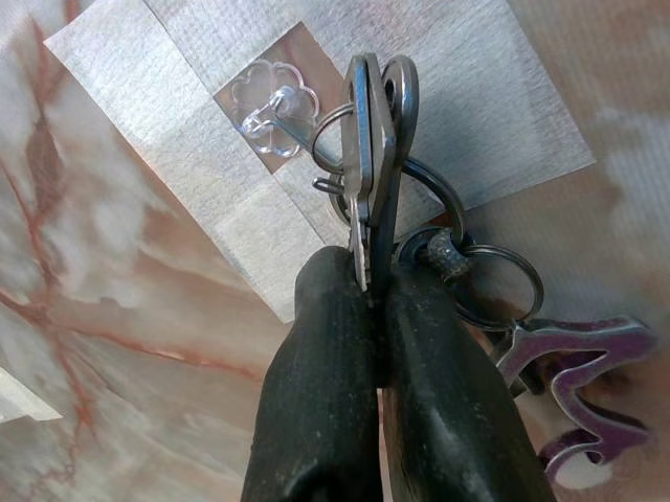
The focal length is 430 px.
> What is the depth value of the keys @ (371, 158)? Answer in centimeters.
8.7 centimeters from the camera.
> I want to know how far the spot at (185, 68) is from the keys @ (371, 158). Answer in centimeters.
Straight line: 6.7 centimeters.
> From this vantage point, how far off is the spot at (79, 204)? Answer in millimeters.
163 millimeters from the camera.
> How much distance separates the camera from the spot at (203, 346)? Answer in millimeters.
189 millimeters, roughly.
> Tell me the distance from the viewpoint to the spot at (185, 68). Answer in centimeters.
11.8 centimeters, roughly.
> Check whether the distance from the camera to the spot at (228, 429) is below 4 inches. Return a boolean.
False
